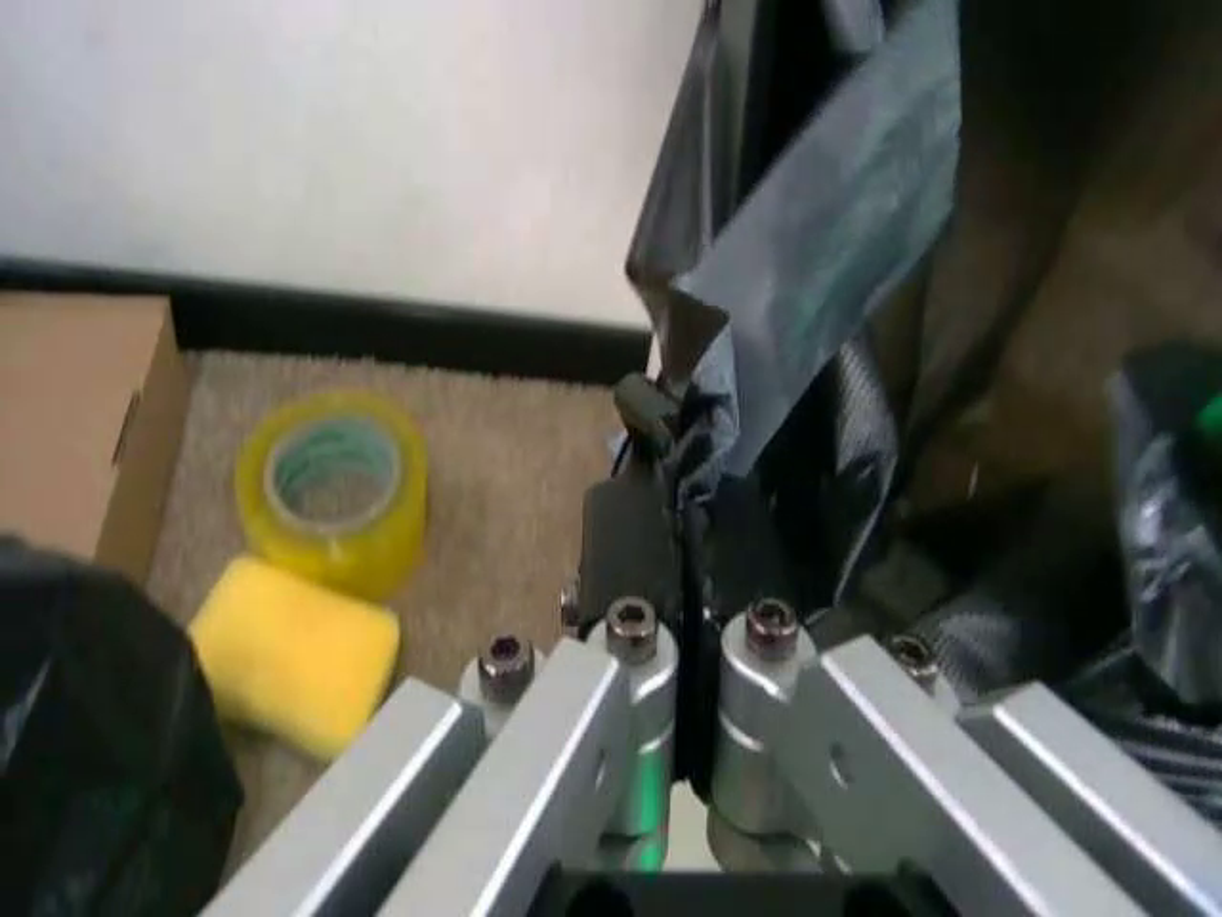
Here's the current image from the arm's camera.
Question: What depth does the camera see the yellow sponge at? Measure in cm. Answer in JSON.
Answer: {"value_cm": 35.6}

Question: Tell me how wide the tape roll is. Measure in cm. Answer in JSON.
Answer: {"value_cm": 12.1}

Question: how far the tape roll seen at (325, 438) from the garbage bag seen at (121, 791)
Measure in cm. Answer in JSON.
Answer: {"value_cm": 22.9}

